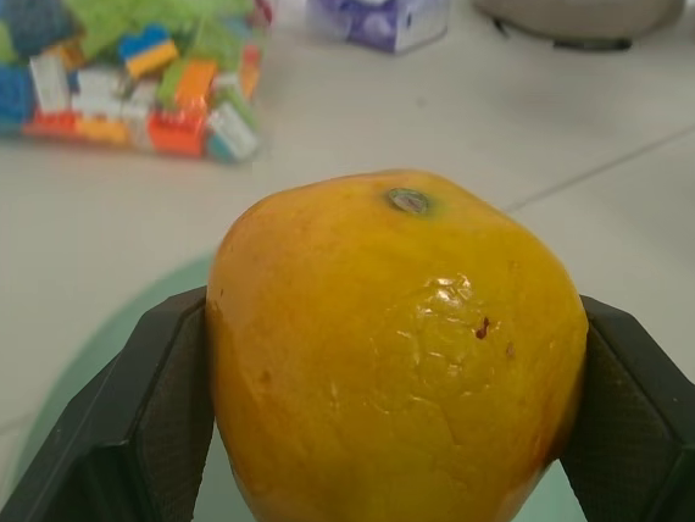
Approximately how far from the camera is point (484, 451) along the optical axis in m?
0.065

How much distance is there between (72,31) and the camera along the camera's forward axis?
30.3cm

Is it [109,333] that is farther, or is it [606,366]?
[109,333]

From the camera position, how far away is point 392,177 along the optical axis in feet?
0.280

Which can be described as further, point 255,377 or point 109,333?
point 109,333

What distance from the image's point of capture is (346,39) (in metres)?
0.488

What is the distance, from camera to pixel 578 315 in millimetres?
77

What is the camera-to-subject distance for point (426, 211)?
0.076m

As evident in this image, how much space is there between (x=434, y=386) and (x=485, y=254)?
0.069 ft

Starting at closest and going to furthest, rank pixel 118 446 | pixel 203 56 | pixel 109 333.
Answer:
pixel 118 446, pixel 109 333, pixel 203 56

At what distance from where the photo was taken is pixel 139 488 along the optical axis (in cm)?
6.0

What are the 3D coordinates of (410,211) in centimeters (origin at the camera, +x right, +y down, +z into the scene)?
(1.0, -0.8, 7.5)

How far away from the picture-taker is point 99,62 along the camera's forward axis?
30.0cm

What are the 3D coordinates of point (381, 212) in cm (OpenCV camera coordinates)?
(0.5, -0.7, 7.4)

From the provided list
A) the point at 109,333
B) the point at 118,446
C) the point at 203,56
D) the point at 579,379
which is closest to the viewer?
the point at 118,446

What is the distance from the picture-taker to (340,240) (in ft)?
0.233

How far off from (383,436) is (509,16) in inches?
22.78

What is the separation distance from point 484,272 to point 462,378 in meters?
0.015

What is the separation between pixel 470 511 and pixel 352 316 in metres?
0.031

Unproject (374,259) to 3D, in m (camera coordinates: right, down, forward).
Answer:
(0.004, 0.000, 0.068)

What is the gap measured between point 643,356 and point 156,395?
69mm

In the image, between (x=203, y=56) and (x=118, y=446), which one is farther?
(x=203, y=56)

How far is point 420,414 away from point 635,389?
3.1cm
